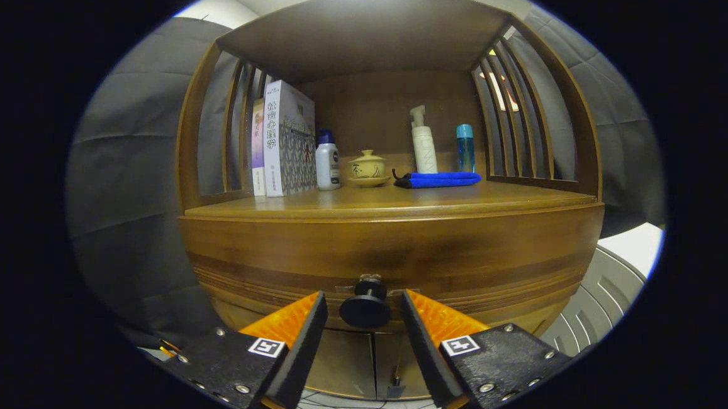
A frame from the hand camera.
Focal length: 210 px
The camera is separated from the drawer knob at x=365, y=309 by 12.5 centimeters.
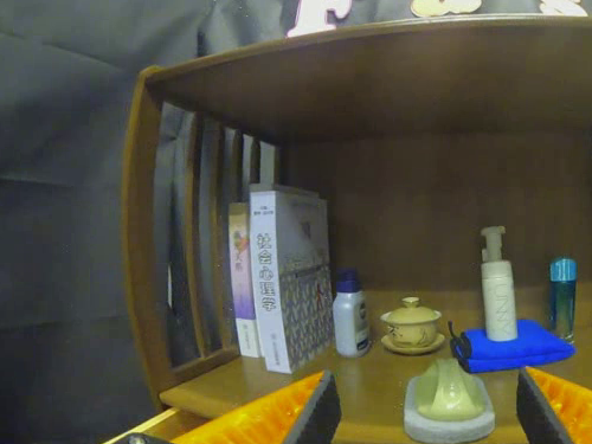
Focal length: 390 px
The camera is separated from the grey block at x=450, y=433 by 23.8 centimeters.
